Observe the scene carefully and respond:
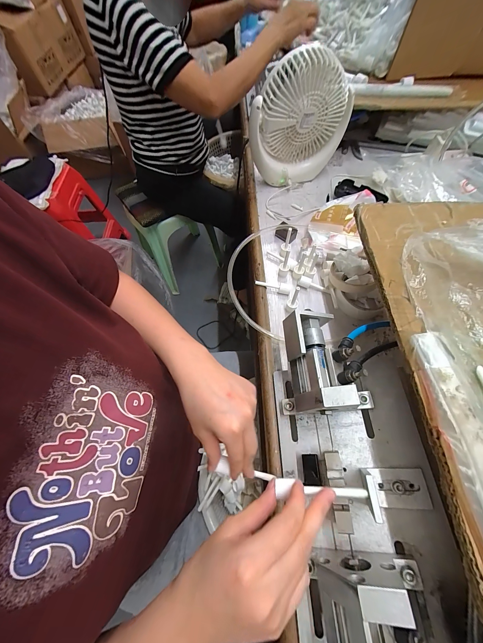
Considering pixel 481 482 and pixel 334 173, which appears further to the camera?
pixel 334 173

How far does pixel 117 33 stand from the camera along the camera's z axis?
0.493 metres

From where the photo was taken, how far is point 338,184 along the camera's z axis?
53.5cm

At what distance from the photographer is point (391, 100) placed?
0.510 metres

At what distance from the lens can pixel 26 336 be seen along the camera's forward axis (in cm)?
15.6

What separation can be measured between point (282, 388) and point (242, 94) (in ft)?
2.475

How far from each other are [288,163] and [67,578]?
67.9 centimetres

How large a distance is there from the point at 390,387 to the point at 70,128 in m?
2.071

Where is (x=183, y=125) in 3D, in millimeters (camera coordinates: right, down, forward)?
(-167, -574, 692)

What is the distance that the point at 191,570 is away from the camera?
0.610ft

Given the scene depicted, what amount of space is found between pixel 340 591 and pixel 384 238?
0.367m

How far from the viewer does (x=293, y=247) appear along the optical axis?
1.609 feet

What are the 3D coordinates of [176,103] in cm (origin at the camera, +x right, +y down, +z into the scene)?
(-16.4, -55.3, 59.9)

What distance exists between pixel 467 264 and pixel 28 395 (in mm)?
440

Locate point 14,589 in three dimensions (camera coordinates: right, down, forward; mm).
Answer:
(-120, 141, 128)

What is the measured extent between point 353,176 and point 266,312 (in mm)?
436

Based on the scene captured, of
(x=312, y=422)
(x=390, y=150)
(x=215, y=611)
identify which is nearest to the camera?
(x=215, y=611)

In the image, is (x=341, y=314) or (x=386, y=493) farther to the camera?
(x=341, y=314)

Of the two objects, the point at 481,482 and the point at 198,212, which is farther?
the point at 198,212

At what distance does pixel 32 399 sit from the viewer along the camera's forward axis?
15.1 cm

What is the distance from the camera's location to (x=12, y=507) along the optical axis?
13.9cm

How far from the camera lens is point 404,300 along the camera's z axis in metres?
0.263

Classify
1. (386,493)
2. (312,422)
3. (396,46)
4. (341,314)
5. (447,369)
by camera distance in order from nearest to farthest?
(447,369) → (386,493) → (312,422) → (341,314) → (396,46)
